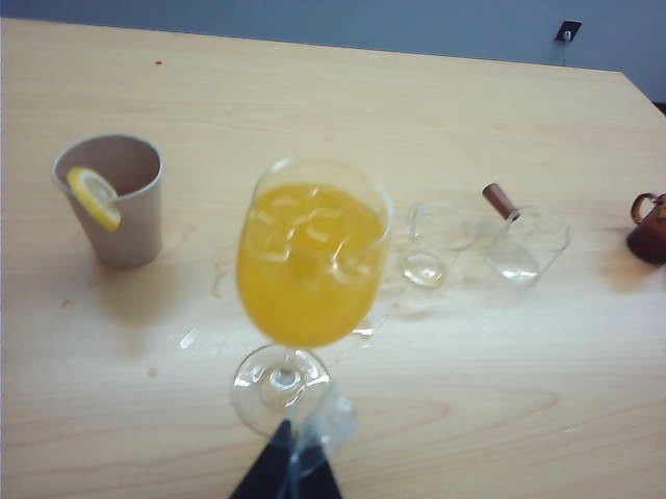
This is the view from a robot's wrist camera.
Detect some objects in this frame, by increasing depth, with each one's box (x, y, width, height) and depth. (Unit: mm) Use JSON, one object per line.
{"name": "lemon slice", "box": [67, 166, 54, 66], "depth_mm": 311}
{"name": "grey cup", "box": [52, 135, 110, 133], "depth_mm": 390}
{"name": "clear glass cup", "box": [400, 202, 77, 86], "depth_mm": 508}
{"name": "clear glass cup", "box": [488, 206, 82, 79], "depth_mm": 528}

